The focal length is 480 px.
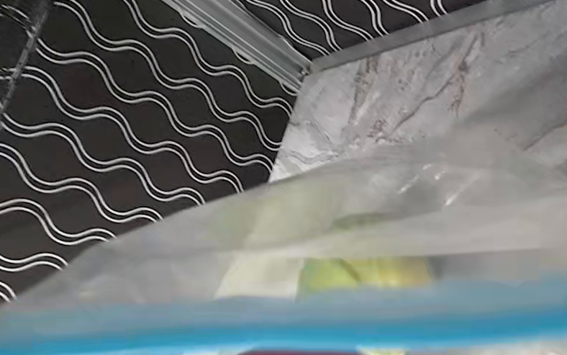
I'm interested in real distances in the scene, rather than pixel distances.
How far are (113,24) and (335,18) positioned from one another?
254mm

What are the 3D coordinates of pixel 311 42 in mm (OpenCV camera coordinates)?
(38, -162, 638)

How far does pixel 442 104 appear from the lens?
0.406 m

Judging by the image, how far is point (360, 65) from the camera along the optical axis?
0.532m

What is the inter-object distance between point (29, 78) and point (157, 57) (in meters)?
0.142

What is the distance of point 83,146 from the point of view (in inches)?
21.75

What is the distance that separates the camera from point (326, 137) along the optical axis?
0.530m

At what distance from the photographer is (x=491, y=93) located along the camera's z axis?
1.206ft

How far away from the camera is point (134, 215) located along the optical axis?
579 millimetres

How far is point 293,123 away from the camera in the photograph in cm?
60.6

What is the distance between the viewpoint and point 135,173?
58.3 cm

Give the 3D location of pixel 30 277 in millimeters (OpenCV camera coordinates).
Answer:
(-265, 101, 518)

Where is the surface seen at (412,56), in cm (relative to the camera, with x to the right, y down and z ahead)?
(12.5, -10.7, 46.6)

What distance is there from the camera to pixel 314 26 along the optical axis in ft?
1.982

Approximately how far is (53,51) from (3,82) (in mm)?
60
